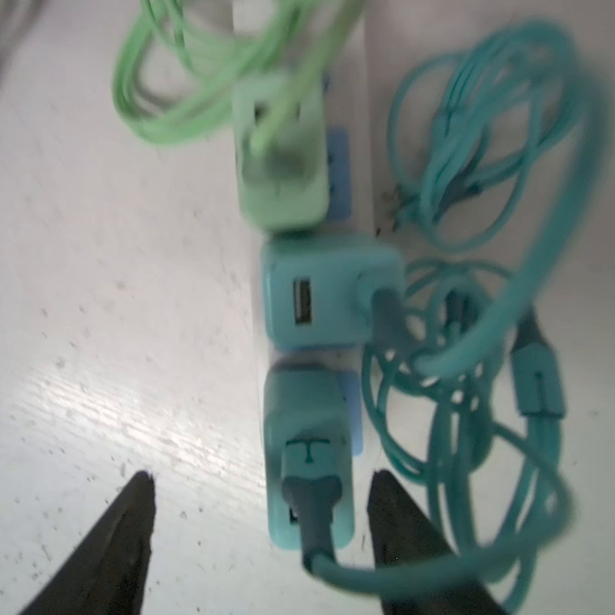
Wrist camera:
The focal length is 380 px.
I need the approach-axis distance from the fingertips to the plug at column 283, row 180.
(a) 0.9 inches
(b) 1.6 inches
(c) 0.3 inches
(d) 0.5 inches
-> (b)
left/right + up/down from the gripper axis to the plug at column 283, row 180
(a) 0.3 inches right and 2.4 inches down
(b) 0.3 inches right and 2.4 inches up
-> (b)
